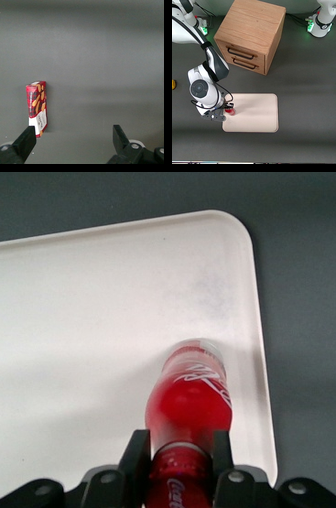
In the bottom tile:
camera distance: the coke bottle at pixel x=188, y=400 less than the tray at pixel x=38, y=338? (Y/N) Y
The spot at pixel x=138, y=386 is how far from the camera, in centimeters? 32.8
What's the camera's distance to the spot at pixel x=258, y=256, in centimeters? 29.6
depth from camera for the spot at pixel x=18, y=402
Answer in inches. 13.7
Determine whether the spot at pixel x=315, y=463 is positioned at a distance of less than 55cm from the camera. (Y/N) Y
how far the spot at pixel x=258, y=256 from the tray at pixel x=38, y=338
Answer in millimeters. 211
